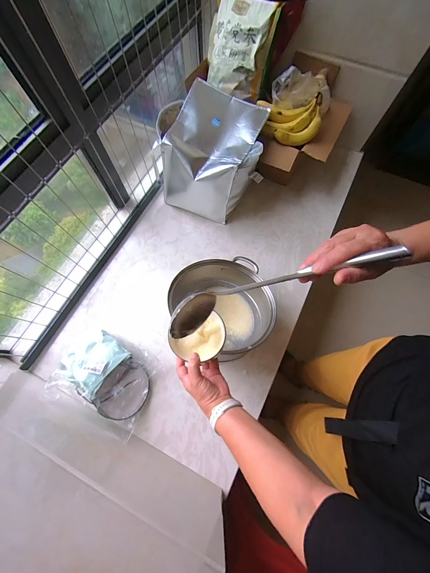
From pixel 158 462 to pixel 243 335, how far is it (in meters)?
0.426

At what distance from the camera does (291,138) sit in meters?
0.827

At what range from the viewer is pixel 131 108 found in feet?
2.887

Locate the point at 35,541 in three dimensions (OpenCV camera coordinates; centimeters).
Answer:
(-22.8, 32.5, 29.9)

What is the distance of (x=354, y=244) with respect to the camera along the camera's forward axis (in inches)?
11.44

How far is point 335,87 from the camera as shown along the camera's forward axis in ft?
2.813

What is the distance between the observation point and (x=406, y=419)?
1.118ft

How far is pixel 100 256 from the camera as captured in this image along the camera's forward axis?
34.38 inches

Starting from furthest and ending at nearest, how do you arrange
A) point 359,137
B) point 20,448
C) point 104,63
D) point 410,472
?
point 359,137 > point 104,63 > point 20,448 > point 410,472

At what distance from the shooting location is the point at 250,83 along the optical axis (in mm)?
774

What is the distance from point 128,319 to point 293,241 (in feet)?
2.292

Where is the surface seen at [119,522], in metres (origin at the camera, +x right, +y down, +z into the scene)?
(-0.158, 0.391, 0.389)

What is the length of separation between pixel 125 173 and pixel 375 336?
1.537 metres

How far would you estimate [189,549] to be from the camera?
409 mm

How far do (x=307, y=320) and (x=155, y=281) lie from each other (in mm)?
908

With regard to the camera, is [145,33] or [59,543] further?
[145,33]

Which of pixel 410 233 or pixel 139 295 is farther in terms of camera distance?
pixel 139 295

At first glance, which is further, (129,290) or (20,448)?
(129,290)

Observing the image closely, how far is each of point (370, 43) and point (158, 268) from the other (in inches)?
39.82

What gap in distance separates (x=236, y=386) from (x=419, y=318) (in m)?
1.121

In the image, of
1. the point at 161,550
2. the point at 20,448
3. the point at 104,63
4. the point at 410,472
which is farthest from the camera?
the point at 104,63

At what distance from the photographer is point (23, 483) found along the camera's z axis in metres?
0.369

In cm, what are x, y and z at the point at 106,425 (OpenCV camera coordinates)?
(-30.9, 39.7, 67.0)
